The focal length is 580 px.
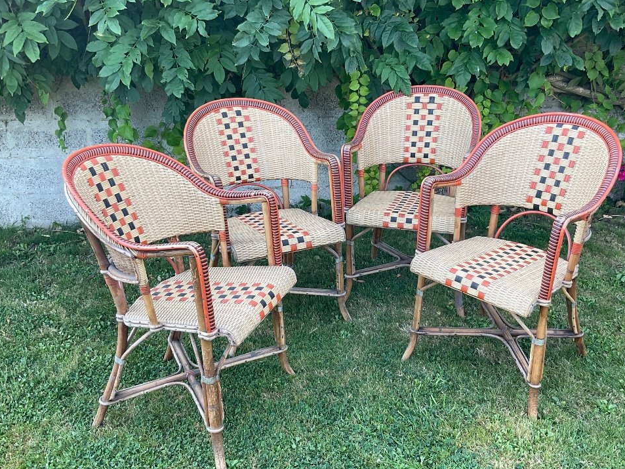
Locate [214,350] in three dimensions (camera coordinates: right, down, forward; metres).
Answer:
(-0.43, 0.51, 2.54)

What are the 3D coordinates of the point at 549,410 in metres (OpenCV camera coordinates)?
(0.87, 0.65, 2.09)

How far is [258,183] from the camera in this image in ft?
10.4

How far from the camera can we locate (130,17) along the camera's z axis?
319 centimetres

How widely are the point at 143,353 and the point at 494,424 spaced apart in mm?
1458

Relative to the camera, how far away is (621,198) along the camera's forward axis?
13.5ft

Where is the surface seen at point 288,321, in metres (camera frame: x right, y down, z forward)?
(-0.11, 0.41, 2.75)

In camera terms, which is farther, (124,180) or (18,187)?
(18,187)

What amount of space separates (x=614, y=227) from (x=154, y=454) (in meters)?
3.11

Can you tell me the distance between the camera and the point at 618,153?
206 cm

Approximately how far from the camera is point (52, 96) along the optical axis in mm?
3645

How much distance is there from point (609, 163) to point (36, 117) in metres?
3.25

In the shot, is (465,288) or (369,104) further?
(369,104)

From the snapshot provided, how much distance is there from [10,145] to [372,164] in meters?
2.31

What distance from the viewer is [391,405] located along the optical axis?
2.16 meters

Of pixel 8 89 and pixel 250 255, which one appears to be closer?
pixel 250 255

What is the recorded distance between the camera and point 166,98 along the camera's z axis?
3.73m

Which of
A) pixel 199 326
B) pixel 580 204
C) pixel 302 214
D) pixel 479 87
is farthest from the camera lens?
pixel 479 87

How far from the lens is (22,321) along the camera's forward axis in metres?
2.77

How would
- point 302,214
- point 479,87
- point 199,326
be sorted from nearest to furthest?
point 199,326, point 302,214, point 479,87

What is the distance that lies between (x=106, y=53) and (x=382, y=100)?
138 cm

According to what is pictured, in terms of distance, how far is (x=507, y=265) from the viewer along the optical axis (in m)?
2.19

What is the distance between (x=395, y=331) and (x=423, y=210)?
2.08ft
